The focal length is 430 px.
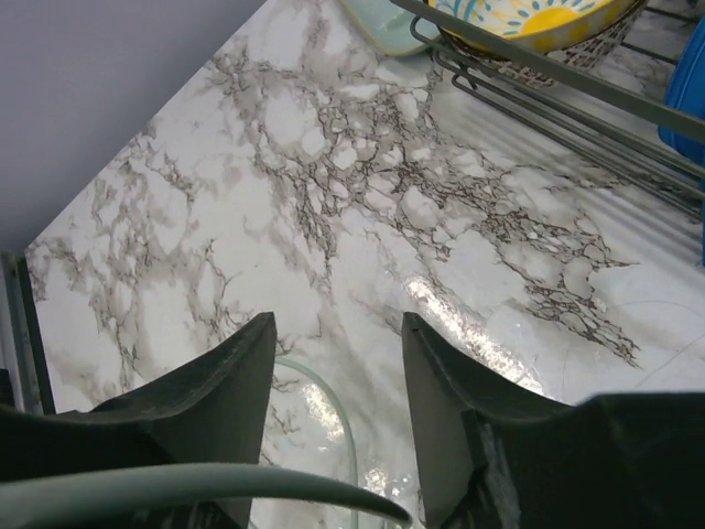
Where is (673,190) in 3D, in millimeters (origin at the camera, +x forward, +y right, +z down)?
(248, 185, -45)

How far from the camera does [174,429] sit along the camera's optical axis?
0.07m

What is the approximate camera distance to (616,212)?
25.8 cm

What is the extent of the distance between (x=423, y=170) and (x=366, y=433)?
0.19 m

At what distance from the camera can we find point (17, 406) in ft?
1.43

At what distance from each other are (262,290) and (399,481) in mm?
178

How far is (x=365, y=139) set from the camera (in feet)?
1.21

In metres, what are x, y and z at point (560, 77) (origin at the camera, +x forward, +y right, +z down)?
(0.183, 0.088, -0.081)

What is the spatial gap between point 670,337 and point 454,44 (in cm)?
19.9

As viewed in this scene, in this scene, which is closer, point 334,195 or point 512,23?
point 512,23

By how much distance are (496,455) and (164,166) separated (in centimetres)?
51.2

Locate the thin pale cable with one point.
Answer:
(345, 419)

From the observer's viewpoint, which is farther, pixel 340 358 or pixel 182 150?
pixel 182 150

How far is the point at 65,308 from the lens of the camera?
1.524 feet

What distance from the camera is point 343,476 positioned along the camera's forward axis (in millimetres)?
266

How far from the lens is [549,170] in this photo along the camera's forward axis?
0.940 feet

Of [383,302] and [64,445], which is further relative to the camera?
[383,302]

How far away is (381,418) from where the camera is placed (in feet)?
0.89
